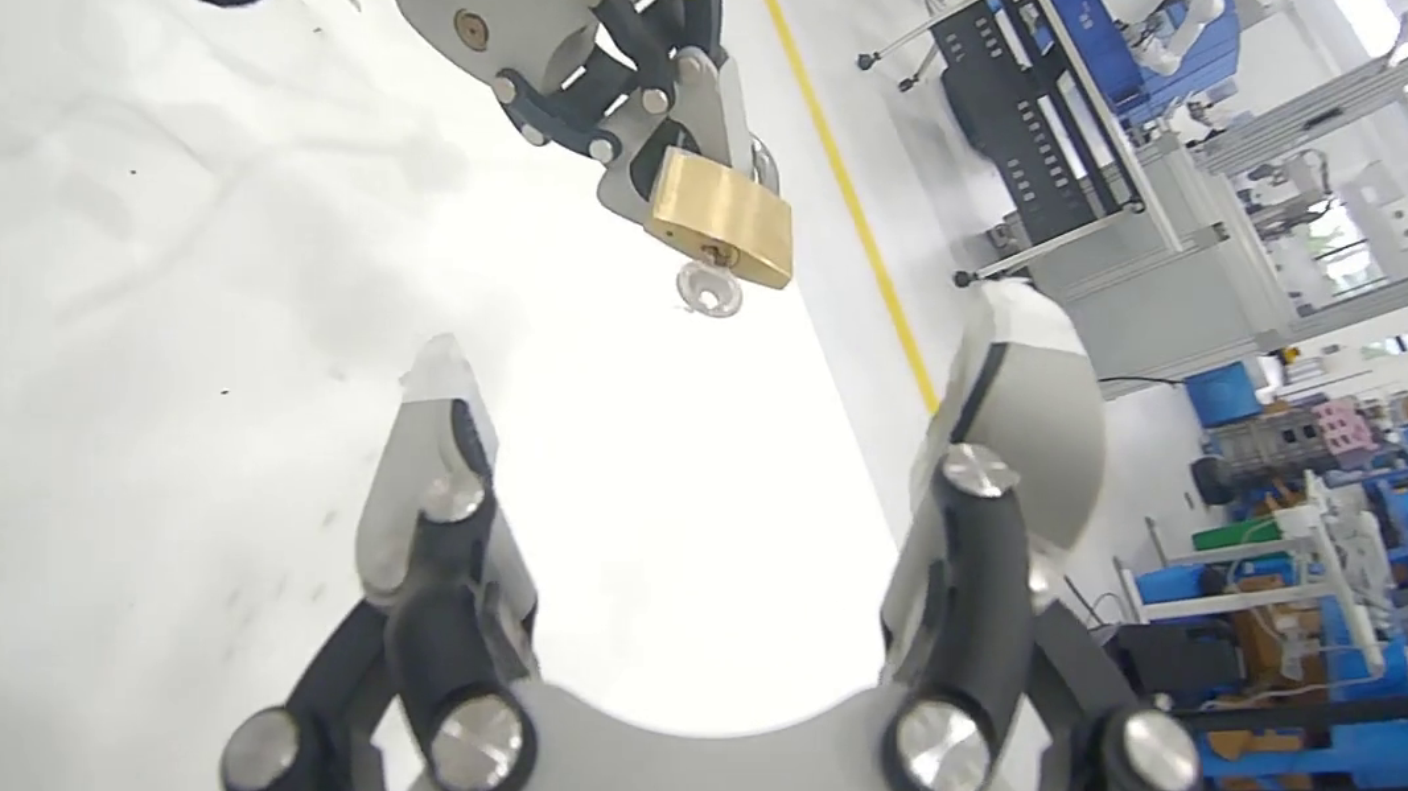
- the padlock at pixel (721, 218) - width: 3.1 cm
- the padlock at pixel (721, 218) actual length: 4.7 cm
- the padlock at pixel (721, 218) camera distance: 19.2 cm
